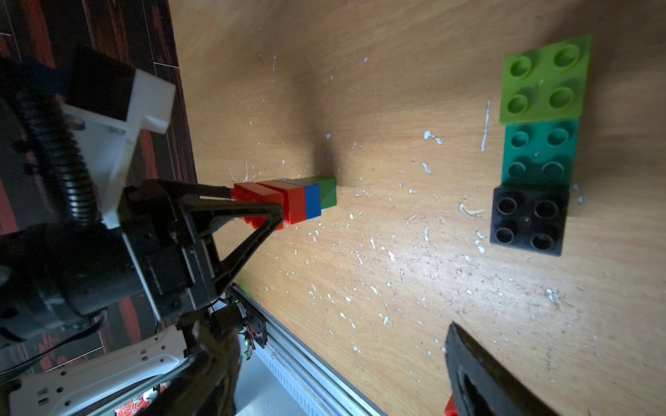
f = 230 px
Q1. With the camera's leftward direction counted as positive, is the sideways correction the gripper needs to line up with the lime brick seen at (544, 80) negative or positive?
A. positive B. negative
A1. B

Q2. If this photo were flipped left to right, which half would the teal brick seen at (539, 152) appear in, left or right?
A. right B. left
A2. B

